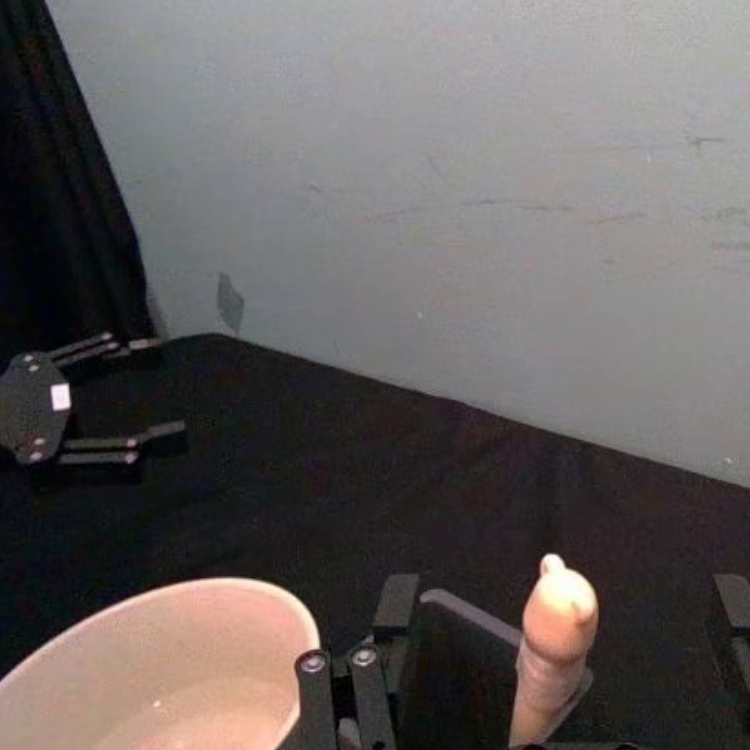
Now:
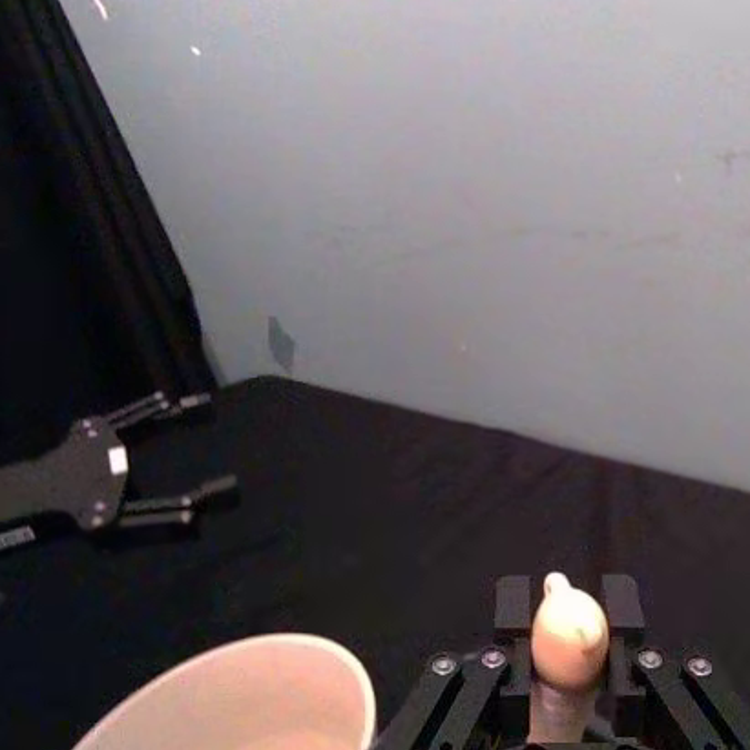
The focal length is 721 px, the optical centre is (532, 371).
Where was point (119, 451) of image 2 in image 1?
[62, 388]
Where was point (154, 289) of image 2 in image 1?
[98, 235]
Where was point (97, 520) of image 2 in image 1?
[36, 455]
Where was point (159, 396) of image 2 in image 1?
[107, 337]
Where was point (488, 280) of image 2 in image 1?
[450, 248]
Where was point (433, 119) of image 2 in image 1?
[407, 81]
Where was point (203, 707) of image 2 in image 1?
[138, 647]
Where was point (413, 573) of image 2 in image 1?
[357, 533]
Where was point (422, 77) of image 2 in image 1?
[399, 37]
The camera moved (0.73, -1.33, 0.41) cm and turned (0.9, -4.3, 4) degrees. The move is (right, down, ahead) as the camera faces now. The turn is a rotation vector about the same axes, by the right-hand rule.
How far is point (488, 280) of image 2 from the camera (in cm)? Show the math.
Match in image 1: (450, 248)
Lens distortion: small
Without the rotation = (450, 248) rotated by (-0.9, 4.3, -4) degrees = (497, 264)
Parallax in y = 264 - 280 = -16 px
Pixels from centre = 264 - 371 = -107 px
Depth = (focal length × move down - pixels from centre × move ahead) / parallax = (721 × (-1.33) - (-107) × 0.41) / (-16) = (-958.93 - (-43.87)) / (-16) = -915.06 / (-16) = 57.2 cm
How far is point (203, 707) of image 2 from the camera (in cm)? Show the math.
Match in image 1: (138, 647)
Lens distortion: small
Without the rotation = (138, 647) rotated by (-0.9, 4.3, -4) degrees = (223, 674)
Parallax in y = 674 - 707 = -33 px
Pixels from centre = 674 - 371 = 303 px
Depth = (focal length × move down - pixels from centre × move ahead) / parallax = (721 × (-1.33) - 303 × 0.41) / (-33) = (-958.93 - 124.23) / (-33) = -1083.16 / (-33) = 32.8 cm
